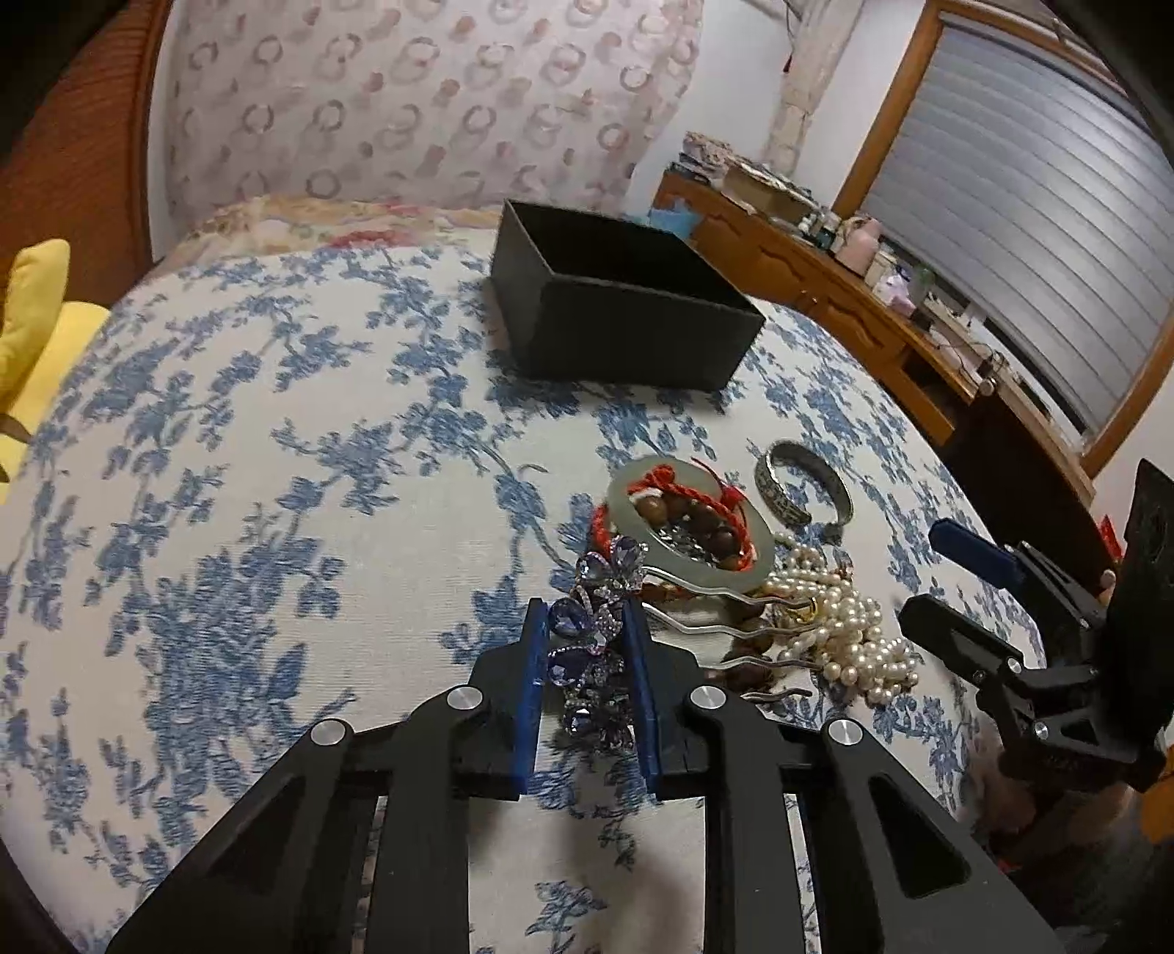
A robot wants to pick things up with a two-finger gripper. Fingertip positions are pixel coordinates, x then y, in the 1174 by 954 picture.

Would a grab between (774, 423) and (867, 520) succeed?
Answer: No

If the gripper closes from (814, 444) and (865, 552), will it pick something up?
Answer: No

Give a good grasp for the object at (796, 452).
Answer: [[751, 439], [856, 542]]

